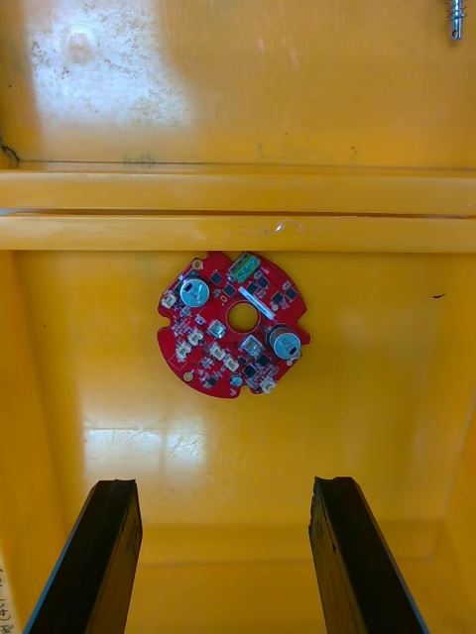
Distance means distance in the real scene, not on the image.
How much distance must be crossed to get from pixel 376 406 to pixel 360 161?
0.163 meters

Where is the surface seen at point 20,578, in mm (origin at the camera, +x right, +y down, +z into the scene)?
(-131, 170, 242)

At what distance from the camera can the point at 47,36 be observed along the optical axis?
0.636 feet

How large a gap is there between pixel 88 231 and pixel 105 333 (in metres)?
0.096

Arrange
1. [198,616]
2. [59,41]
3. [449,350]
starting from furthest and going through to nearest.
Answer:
[198,616], [449,350], [59,41]

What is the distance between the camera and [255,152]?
8.42 inches

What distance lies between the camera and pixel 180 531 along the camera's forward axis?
30.1 cm

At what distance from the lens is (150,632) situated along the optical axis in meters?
0.276

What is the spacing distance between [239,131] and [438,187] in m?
0.106

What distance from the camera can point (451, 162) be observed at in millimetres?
219

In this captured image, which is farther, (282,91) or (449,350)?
(449,350)

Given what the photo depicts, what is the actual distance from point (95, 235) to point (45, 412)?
0.157 metres

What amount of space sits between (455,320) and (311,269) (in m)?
0.103

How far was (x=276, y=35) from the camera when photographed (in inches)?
7.73

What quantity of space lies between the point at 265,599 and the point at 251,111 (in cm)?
33.8

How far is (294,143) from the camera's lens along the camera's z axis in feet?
0.699

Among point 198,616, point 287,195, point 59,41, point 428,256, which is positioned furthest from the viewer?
point 198,616

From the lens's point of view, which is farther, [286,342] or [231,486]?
[231,486]

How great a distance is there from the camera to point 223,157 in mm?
214

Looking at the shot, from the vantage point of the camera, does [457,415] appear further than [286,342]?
Yes

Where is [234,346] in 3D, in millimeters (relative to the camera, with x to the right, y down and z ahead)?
(4, 24, 239)

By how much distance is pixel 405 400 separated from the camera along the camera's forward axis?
0.885ft

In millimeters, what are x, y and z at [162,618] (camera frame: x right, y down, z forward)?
(-49, 228, 282)
